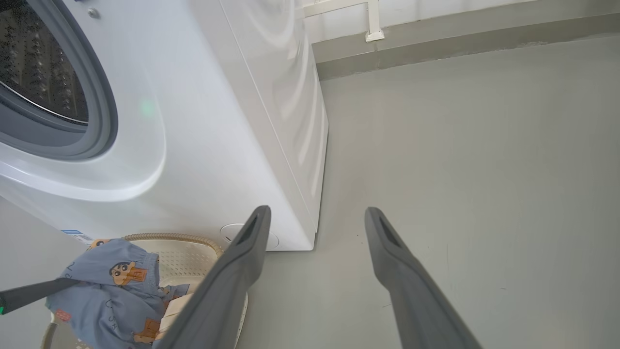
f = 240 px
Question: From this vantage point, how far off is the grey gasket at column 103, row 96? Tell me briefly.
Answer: Depth: 24.9 centimetres.

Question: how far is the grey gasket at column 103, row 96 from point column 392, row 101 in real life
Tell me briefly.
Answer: About 67.9 centimetres, straight-line.

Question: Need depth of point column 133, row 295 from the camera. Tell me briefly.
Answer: 30.5 centimetres, roughly.

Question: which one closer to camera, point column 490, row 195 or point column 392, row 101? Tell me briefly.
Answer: Going with point column 490, row 195.

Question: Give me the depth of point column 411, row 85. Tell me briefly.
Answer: Maybe 75.7 centimetres.

